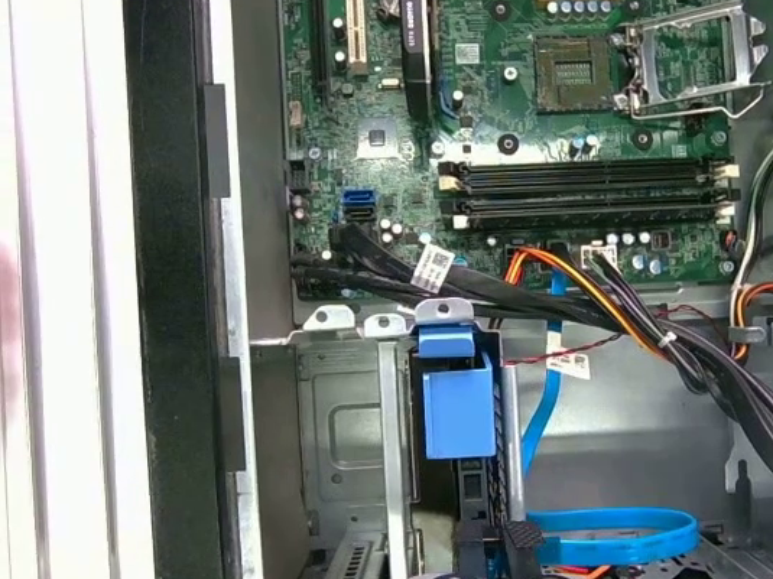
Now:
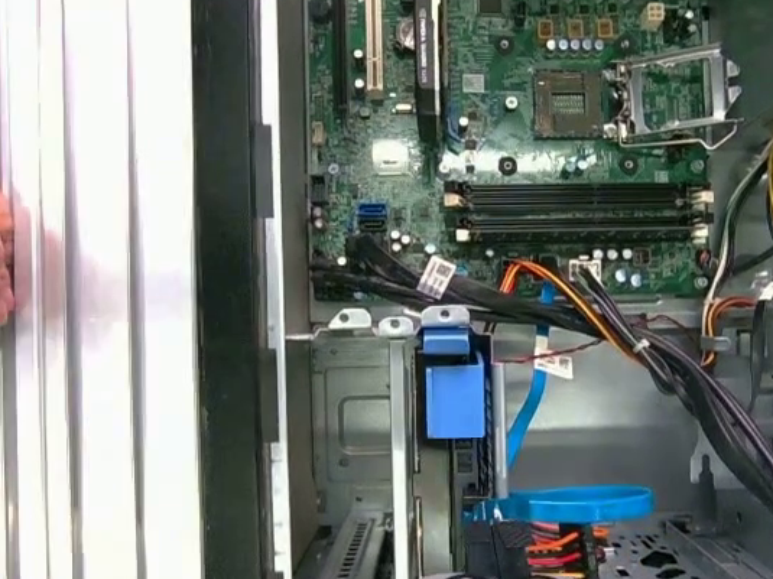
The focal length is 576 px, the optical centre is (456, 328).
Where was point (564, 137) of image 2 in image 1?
[570, 111]
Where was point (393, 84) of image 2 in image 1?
[378, 57]
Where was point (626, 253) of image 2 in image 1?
[643, 237]
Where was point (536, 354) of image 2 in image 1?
[549, 352]
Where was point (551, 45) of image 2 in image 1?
[552, 8]
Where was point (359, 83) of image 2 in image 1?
[339, 56]
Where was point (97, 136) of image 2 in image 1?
[52, 126]
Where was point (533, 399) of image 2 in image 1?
[547, 403]
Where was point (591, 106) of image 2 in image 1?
[599, 75]
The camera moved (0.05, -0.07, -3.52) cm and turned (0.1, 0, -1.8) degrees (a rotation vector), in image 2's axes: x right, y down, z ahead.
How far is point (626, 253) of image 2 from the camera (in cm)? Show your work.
In image 1: (643, 237)
Lens distortion: small
Corrected for the turn = (643, 237) rotated by (-0.1, 0, 1.8) degrees = (646, 244)
Shift in x = 646 − 626 = 20 px
Pixels from centre = 646 − 456 = 190 px
Depth = (focal length × move right − pixels from centre × move ahead) / shift = (576 × 0.05 − 190 × (-3.52)) / 20 = (28.8 − (-668.8)) / 20 = 697.6 / 20 = 34.9 cm
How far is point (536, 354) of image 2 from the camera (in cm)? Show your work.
In image 1: (549, 352)
Lens distortion: small
Corrected for the turn = (549, 352) rotated by (-0.1, 0, 1.8) degrees = (548, 356)
Shift in x = 548 − 536 = 12 px
Pixels from centre = 548 − 456 = 92 px
Depth = (focal length × move right − pixels from centre × move ahead) / shift = (576 × 0.05 − 92 × (-3.52)) / 12 = (28.8 − (-323.84)) / 12 = 352.64 / 12 = 29.4 cm
